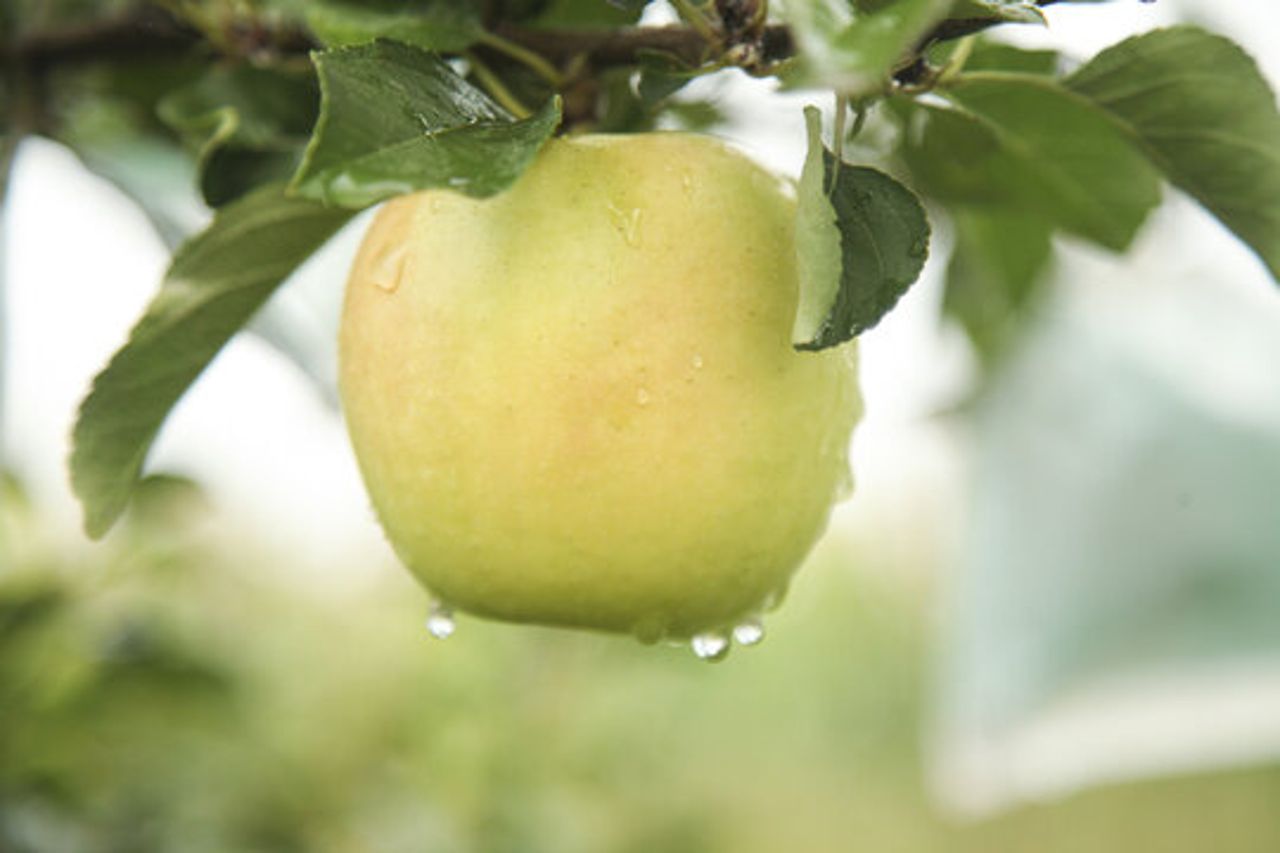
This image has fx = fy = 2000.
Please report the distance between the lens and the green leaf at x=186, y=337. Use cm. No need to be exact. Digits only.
30
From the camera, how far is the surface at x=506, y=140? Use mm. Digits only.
263
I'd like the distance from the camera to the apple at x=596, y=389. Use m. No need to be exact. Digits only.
0.29
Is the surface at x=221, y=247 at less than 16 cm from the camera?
no
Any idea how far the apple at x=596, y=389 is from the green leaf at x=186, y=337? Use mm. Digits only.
65
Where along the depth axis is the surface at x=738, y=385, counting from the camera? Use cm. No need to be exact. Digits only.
29
